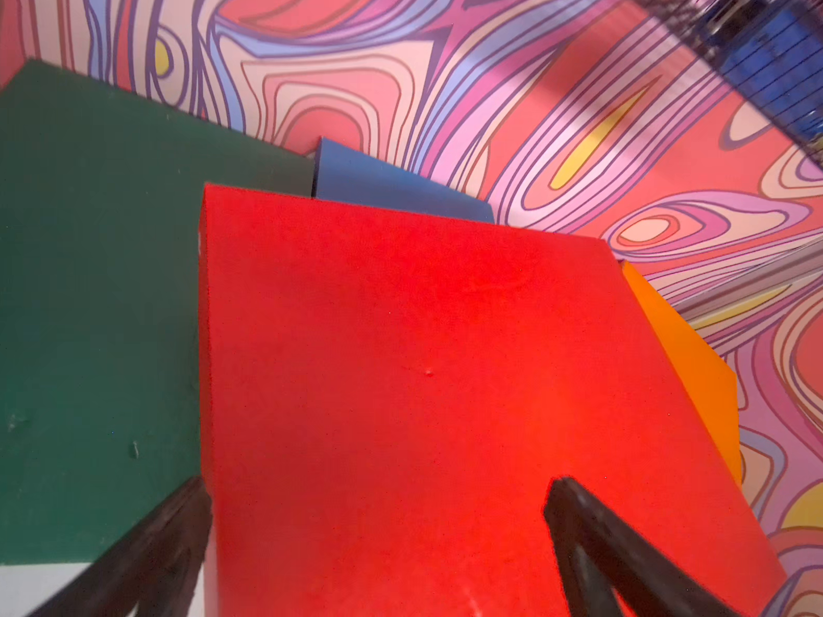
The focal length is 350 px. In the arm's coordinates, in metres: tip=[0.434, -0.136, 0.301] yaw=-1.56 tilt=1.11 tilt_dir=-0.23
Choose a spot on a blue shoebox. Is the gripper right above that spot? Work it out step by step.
Blue shoebox: pixel (387, 180)
Where the gripper would land: (322, 510)
Gap right in the image ≈ 0.092 m
Gap up in the image ≈ 0.342 m
Image right, in the arm's axes = (cos(yaw), sin(yaw)) = (cos(-1.56), sin(-1.56)) = (0.011, -1.000)
Image up, in the arm's axes = (-sin(yaw), cos(yaw)) = (1.000, 0.011)
Move = gap right × image right + gap up × image up = 0.092 × (0.011, -1.000) + 0.342 × (1.000, 0.011) = (0.343, -0.088) m
New position = tip + move = (0.434, -0.136) + (0.343, -0.088) = (0.777, -0.224) m
Distance to move = √(0.343² + (-0.088)²) = 0.354 m
Lined up (within 0.02 m)? 0.354 ≥ 0.02, so no
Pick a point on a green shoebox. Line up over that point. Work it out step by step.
Green shoebox: pixel (35, 316)
Where the gripper would land: (322, 510)
Gap right in the image ≈ -0.156 m
Gap up in the image ≈ 0.102 m
Image right, in the arm's axes = (cos(yaw), sin(yaw)) = (cos(-1.56), sin(-1.56)) = (0.011, -1.000)
Image up, in the arm's axes = (-sin(yaw), cos(yaw)) = (1.000, 0.011)
Move = gap right × image right + gap up × image up = -0.156 × (0.011, -1.000) + 0.102 × (1.000, 0.011) = (0.100, 0.157) m
New position = tip + move = (0.434, -0.136) + (0.100, 0.157) = (0.534, 0.021) m
Distance to move = √(0.100² + 0.157²) = 0.186 m
Lined up before the move (within 0.02 m)? 0.186 ≥ 0.02, so no
